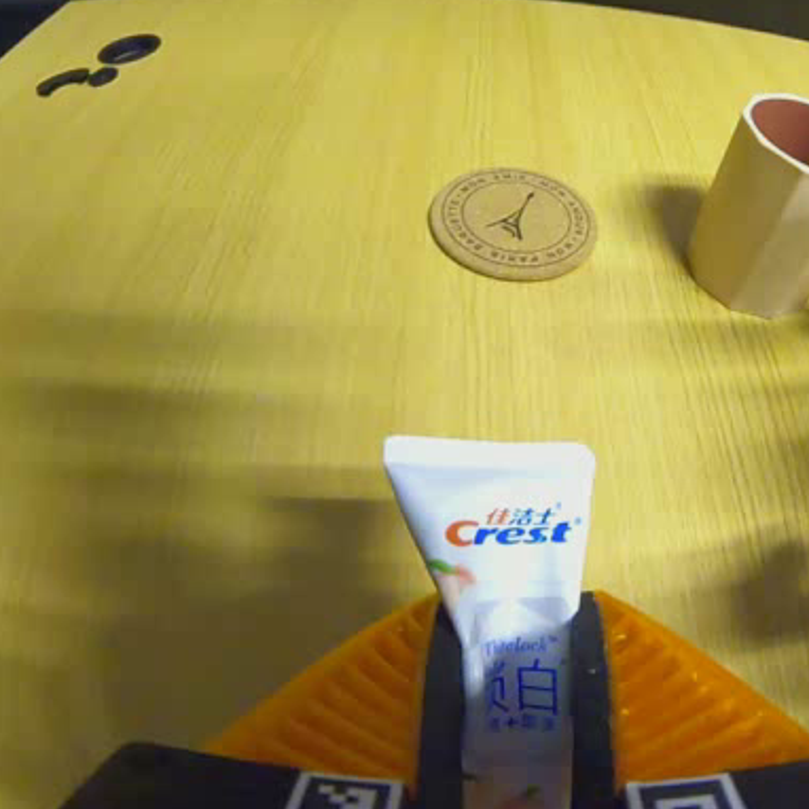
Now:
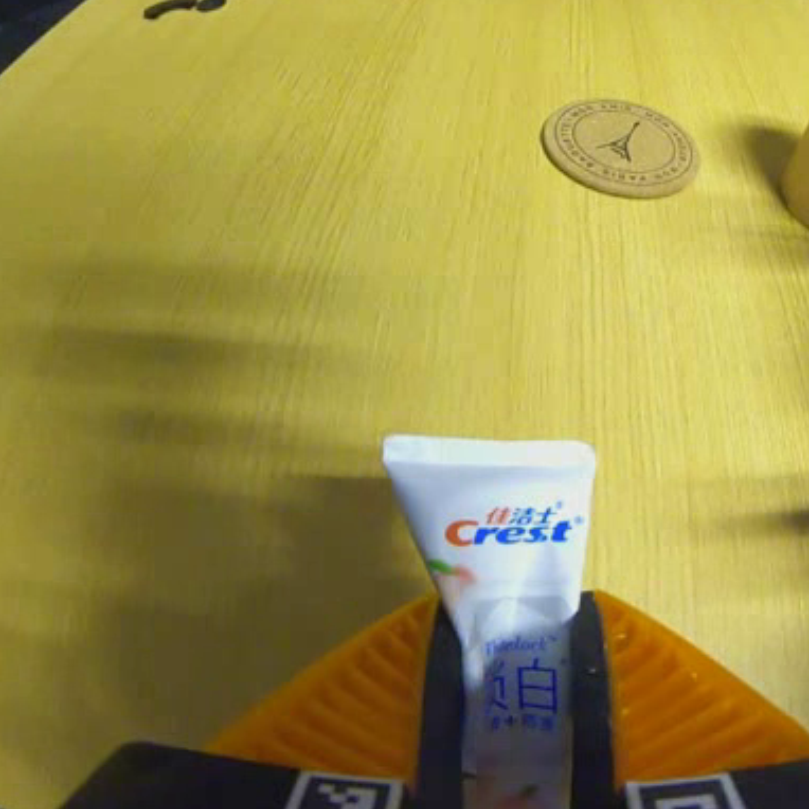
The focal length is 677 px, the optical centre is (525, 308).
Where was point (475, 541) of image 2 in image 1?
moved
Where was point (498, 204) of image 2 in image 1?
[382, 293]
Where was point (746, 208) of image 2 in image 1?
[646, 281]
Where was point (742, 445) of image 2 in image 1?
[640, 546]
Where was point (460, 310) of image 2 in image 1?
[340, 416]
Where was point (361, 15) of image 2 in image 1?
[251, 83]
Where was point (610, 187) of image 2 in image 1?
[499, 271]
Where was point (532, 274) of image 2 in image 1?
[415, 371]
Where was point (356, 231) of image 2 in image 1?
[236, 332]
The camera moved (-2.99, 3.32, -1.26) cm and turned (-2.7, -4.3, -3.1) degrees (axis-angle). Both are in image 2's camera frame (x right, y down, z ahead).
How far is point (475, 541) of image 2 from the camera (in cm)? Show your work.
In image 1: it moved, so can't triangulate
Depth: about 11.5 cm
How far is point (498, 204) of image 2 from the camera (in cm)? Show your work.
In image 1: (382, 293)
Lens distortion: too large to triangulate
Depth: about 33.4 cm
